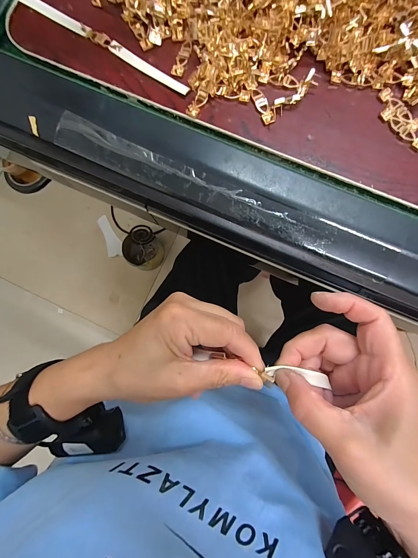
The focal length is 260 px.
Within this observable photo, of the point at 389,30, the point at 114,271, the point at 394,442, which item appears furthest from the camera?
the point at 114,271

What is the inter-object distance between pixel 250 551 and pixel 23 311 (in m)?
1.28

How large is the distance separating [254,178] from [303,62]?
0.13 m

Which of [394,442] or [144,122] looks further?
[144,122]

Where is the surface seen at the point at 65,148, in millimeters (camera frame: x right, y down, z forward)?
(-147, -134, 265)

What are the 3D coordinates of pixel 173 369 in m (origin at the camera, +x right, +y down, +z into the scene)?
(-0.024, 0.062, 0.180)

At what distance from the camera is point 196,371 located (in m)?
0.18

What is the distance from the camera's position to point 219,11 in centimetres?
25.7

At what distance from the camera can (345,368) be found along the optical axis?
0.19 metres

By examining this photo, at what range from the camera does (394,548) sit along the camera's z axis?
18.2 centimetres

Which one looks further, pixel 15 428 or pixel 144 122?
pixel 144 122

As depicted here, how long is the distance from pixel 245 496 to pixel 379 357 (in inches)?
5.71

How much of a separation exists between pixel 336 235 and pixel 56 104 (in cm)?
30.5

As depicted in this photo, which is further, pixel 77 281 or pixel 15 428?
pixel 77 281

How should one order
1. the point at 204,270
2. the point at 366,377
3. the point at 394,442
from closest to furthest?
the point at 394,442, the point at 366,377, the point at 204,270

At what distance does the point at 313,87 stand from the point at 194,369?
11.26 inches

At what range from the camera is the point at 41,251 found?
102.0cm

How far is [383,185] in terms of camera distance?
9.64 inches

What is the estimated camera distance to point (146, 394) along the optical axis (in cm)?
18.2

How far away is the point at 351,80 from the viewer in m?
0.26

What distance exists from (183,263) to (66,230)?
0.70 meters

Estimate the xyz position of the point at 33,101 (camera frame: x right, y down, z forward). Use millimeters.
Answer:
(-178, -179, 262)

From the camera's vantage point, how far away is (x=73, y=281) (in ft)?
3.51
